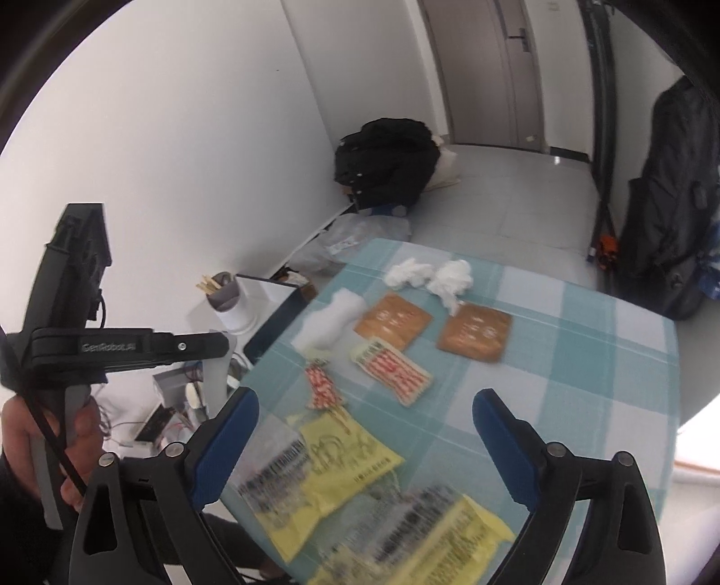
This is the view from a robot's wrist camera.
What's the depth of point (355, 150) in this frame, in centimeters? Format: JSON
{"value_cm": 102.0}
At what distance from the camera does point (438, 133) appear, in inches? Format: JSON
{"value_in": 79.2}
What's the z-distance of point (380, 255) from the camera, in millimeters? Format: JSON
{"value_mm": 375}
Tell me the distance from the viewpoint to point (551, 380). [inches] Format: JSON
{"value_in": 7.9}
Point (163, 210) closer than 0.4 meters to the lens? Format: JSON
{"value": false}
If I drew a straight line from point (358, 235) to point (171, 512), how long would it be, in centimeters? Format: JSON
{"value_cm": 102.5}
